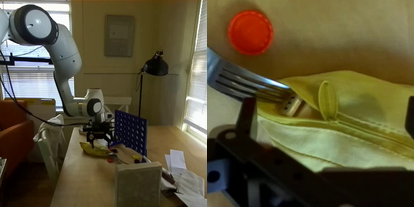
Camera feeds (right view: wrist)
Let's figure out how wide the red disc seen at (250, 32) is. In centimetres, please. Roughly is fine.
3 centimetres.

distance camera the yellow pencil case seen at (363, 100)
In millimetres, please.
186 millimetres.

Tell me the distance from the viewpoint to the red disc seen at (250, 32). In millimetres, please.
196 millimetres.

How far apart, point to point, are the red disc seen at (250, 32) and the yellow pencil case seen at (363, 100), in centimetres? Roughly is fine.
9 centimetres.

